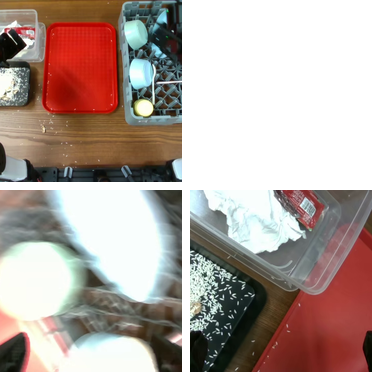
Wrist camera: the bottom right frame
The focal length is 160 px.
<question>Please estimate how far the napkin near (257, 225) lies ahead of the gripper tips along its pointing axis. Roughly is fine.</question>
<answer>Roughly 19 cm</answer>
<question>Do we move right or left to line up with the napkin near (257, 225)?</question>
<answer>Left</answer>
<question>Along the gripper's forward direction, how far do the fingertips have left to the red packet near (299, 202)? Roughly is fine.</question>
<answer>Roughly 22 cm</answer>
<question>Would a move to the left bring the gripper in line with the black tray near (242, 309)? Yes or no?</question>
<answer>Yes</answer>
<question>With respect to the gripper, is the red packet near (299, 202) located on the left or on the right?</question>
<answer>Right</answer>
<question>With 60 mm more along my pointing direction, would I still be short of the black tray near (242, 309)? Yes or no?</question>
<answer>Yes</answer>
